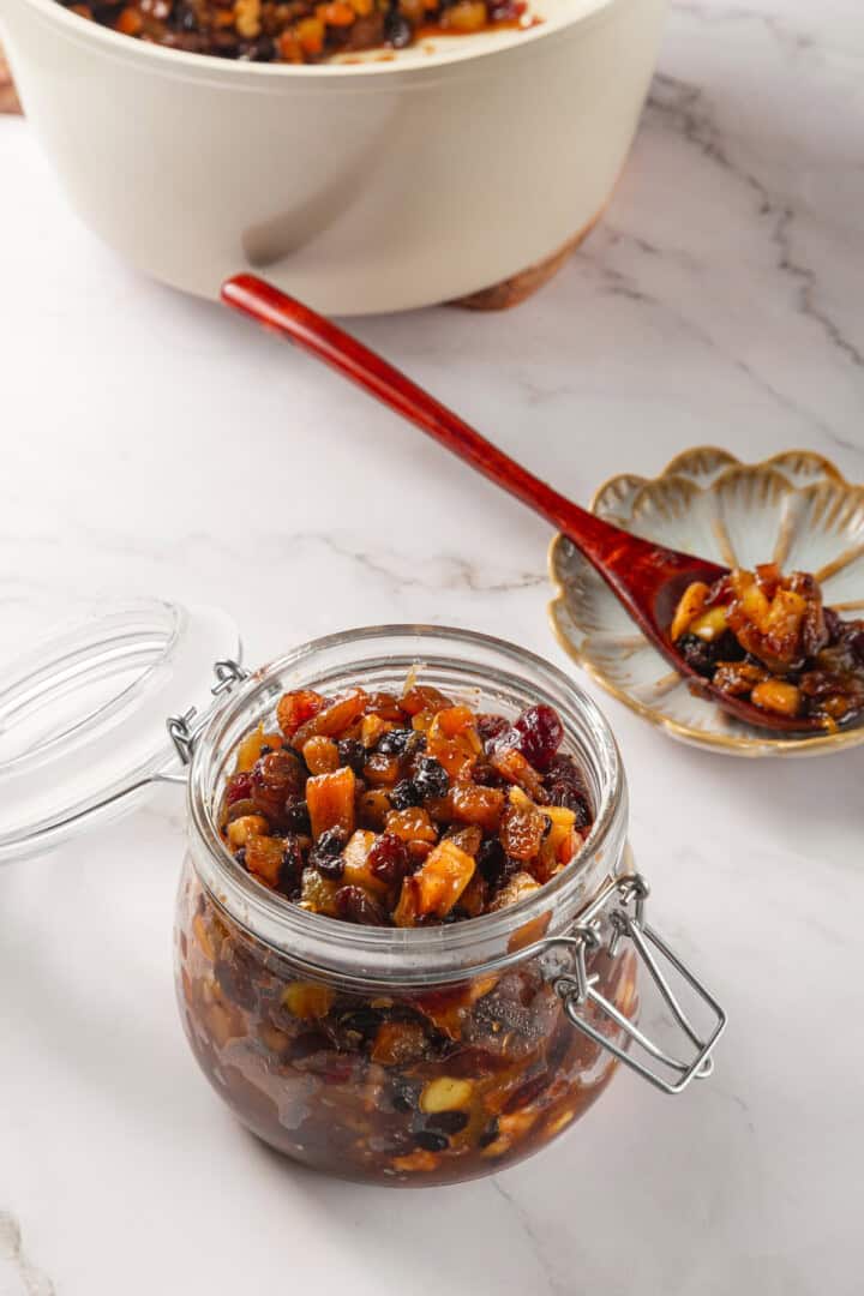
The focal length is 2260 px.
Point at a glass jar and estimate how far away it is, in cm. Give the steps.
Position in the image: (413, 995)
Endpoints: (413, 630), (413, 1182)
Size in the image = 1182 − 630 = 552 px
Real size ≈ 11.2 cm
Distance from the camera = focal length × real size / size in the image = 2260 × 11.2 / 552 = 45.9 cm
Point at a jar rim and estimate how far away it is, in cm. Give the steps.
Position in the image: (409, 942)
Endpoints: (196, 861), (619, 767)
Size in the image = √((619 − 196)² + (861 − 767)²) = 433 px
Real size ≈ 8.8 cm
Distance from the camera = focal length × real size / size in the image = 2260 × 8.8 / 433 = 45.9 cm
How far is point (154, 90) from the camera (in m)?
0.622
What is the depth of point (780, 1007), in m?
0.533
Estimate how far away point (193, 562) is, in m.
0.660
